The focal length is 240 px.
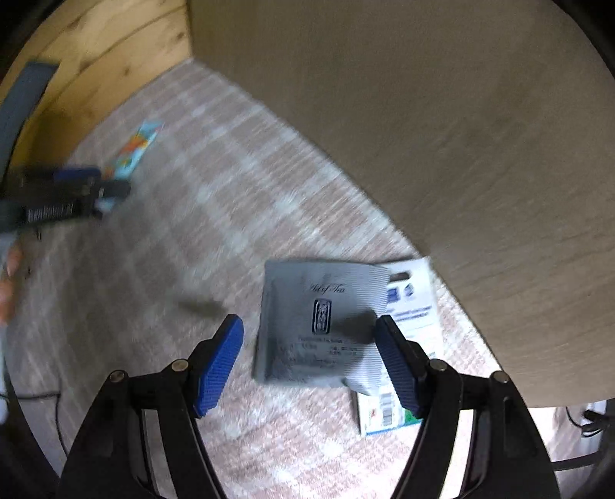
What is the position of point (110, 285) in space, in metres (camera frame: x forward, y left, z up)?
(0.122, 0.137, -0.022)

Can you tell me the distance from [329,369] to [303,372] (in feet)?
0.04

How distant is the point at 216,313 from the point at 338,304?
0.213 ft

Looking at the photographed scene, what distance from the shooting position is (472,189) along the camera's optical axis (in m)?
0.09

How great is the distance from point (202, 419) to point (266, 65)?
0.24 meters

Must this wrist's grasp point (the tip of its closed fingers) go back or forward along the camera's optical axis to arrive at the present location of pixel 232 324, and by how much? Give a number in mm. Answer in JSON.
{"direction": "back", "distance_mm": 30}

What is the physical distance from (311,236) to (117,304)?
0.453 feet

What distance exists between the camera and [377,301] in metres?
0.11

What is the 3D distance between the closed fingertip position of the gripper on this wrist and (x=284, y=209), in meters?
0.06

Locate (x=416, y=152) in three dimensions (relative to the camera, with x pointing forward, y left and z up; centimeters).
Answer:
(9.9, -5.3, 5.0)

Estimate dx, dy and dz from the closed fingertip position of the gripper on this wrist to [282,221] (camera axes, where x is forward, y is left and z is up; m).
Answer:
(0.003, 0.015, 0.055)

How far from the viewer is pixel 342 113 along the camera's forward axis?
117 mm

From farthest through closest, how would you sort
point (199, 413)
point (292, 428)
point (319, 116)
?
point (319, 116) > point (292, 428) > point (199, 413)

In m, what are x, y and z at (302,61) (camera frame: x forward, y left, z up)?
(0.110, 0.003, 0.119)

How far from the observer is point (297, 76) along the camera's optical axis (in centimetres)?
12.1

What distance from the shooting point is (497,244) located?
87 mm

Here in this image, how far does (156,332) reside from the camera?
0.379ft

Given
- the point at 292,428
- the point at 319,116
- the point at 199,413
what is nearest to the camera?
the point at 199,413

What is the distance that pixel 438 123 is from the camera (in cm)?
7.9

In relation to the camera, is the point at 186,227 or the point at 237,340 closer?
the point at 237,340

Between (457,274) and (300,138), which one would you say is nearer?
(457,274)

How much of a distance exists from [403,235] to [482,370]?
4.14 inches

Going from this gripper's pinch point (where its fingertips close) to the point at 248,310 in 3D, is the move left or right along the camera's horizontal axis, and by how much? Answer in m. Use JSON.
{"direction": "left", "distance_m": 0.032}

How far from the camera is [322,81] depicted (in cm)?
11.1

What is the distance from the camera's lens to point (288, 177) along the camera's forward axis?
0.14 m

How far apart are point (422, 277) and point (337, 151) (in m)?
0.09

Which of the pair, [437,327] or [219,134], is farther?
[219,134]
